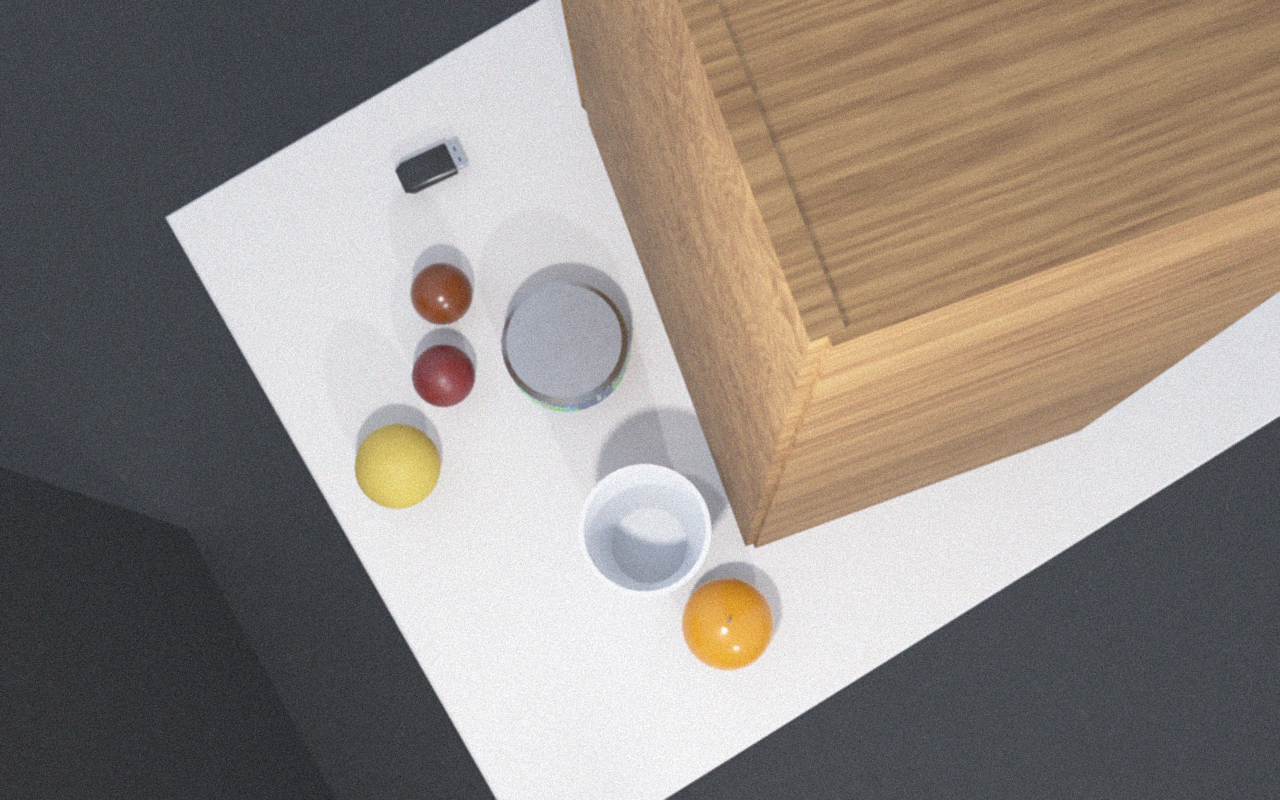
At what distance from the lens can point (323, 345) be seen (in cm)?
109.0

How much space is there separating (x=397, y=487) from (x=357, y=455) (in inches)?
1.46

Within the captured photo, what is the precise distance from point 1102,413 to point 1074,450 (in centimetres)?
7.7

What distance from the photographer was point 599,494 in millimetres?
970

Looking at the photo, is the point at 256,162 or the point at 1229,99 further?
the point at 256,162

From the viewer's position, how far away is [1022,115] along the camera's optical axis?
1.511 feet

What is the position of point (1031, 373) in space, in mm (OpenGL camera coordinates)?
(166, 11, -667)

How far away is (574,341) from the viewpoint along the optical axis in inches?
41.26

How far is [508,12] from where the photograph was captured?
201.1cm

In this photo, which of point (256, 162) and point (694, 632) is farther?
point (256, 162)

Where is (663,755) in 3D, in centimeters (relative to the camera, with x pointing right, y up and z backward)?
(1.5, -23.2, -103.0)

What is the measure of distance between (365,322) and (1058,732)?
1.085m

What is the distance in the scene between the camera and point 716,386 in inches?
32.48

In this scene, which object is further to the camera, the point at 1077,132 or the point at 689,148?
the point at 689,148

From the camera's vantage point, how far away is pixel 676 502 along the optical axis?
3.333 feet

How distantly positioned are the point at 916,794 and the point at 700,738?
86.2 centimetres

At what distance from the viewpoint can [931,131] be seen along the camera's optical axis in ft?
1.511
